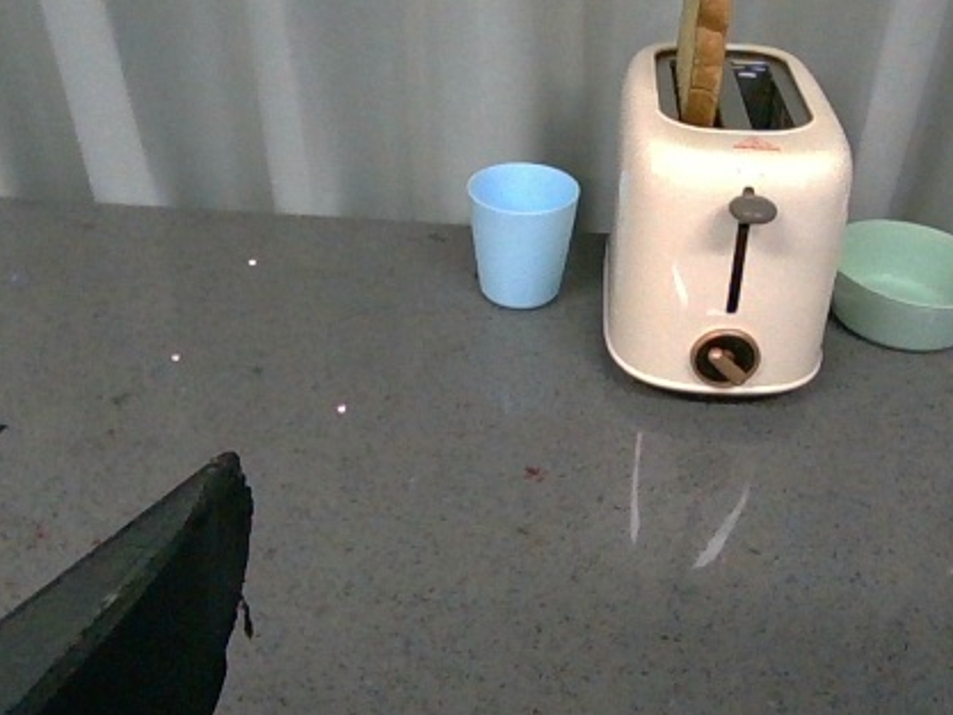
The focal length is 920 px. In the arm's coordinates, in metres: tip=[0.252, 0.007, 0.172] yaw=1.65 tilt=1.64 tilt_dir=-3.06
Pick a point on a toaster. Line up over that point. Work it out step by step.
Toaster: pixel (732, 209)
Going straight down, the gripper lands: below the picture
Gap right in the picture ≈ 0.094 m
Gap up in the picture ≈ 0.359 m
Picture right, in the arm's axes = (cos(yaw), sin(yaw)) = (cos(1.65), sin(1.65)) = (-0.079, 0.997)
Picture up, in the arm's axes = (-sin(yaw), cos(yaw)) = (-0.997, -0.079)
Move = gap right · picture right + gap up · picture up = 0.094 · (-0.079, 0.997) + 0.359 · (-0.997, -0.079) = (-0.365, 0.065) m
Target = tip + move = (0.252, 0.007) + (-0.365, 0.065) = (-0.113, 0.072) m
Distance to move = √((-0.365)² + 0.065²) = 0.371 m
Already lined up (within 0.02 m)? 0.371 ≥ 0.02, so no
